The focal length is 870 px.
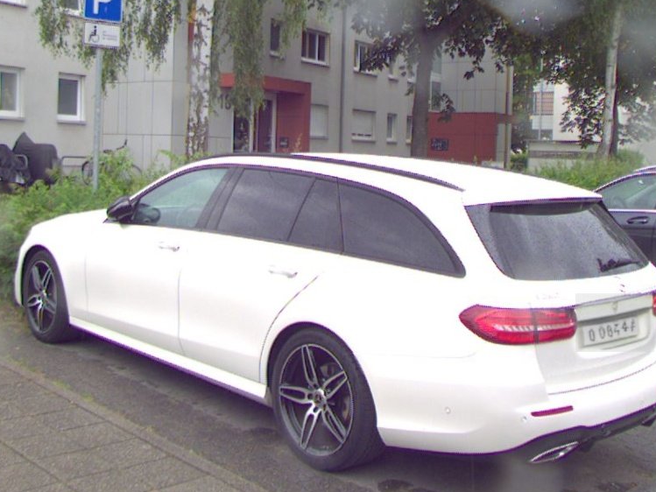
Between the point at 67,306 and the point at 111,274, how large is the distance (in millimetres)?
703

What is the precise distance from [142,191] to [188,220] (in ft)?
2.30

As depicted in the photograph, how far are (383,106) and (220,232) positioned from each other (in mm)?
32131

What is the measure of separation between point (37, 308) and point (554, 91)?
61.4 m

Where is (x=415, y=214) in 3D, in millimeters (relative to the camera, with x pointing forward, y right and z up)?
(4114, 405, 147)

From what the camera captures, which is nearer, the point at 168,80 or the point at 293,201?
the point at 293,201

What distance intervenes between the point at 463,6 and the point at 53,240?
18.8 metres

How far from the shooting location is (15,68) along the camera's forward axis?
20068 millimetres

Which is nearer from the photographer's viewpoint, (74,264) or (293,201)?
(293,201)

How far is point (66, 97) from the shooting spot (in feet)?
76.3

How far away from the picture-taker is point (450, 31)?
82.9 feet

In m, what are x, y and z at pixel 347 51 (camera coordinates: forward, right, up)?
(33.62, 0.74, 7.34)

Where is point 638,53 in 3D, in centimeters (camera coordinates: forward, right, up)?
(2930, 1022, 616)

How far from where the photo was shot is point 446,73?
4231 cm

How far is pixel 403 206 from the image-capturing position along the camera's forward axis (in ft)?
13.8

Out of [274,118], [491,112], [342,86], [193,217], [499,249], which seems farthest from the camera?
[491,112]

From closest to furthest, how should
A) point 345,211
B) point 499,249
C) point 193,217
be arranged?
point 499,249 < point 345,211 < point 193,217

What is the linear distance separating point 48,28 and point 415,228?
29.6 feet

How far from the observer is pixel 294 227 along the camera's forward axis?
458 cm

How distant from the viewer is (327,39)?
107 ft

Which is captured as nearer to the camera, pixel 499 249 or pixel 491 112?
pixel 499 249

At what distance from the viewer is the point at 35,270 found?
21.4 ft

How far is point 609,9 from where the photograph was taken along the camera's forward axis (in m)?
20.0
